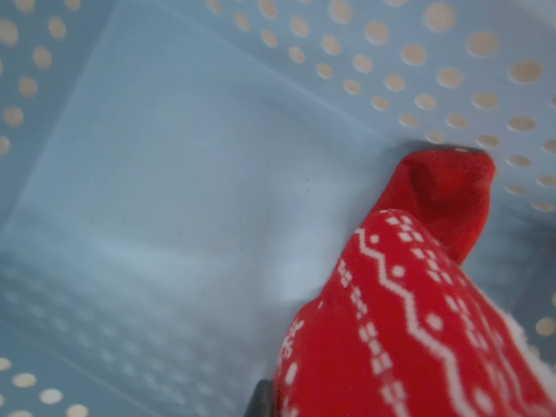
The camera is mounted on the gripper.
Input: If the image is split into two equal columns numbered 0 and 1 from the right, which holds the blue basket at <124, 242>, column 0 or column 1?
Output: column 1
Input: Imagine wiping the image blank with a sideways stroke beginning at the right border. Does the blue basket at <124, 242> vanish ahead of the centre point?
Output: no
